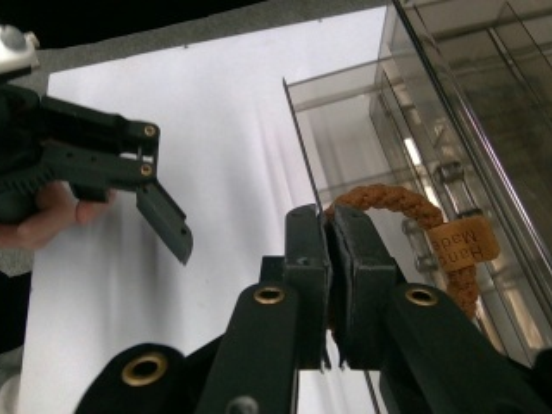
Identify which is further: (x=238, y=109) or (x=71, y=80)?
(x=71, y=80)

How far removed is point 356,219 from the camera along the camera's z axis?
88 mm

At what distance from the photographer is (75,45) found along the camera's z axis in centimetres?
119.9

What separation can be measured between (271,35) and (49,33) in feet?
3.59

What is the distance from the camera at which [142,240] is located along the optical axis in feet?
0.91

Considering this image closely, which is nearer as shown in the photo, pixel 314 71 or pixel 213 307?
pixel 213 307

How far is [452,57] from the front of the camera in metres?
0.25

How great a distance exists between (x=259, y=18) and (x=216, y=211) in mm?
1144

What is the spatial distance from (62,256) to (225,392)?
27.7cm

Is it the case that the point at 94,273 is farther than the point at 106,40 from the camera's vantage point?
No

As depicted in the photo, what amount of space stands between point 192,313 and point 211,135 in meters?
0.14

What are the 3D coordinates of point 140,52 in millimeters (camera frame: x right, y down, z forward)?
(-457, -522, 1273)

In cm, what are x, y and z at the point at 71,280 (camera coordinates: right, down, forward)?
(-14.7, 5.3, 27.2)

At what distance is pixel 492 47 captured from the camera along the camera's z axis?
243 mm

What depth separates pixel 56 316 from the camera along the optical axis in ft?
0.86

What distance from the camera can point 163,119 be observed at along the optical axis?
32.2cm

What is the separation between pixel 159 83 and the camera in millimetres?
336

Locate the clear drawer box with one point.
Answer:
(525,130)
